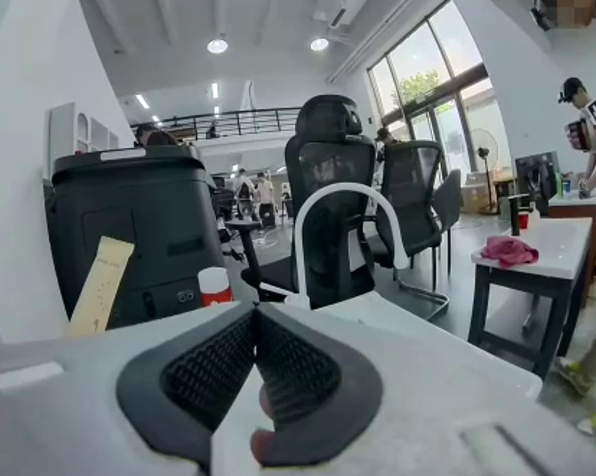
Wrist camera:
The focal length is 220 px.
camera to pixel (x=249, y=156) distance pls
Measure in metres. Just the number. 5.310
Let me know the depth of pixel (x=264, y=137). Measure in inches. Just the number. 206.8
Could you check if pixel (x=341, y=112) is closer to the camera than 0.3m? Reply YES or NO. NO
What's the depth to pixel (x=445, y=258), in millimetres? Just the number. 1956
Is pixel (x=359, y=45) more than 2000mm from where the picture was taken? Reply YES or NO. YES
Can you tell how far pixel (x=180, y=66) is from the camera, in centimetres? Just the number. 386.1
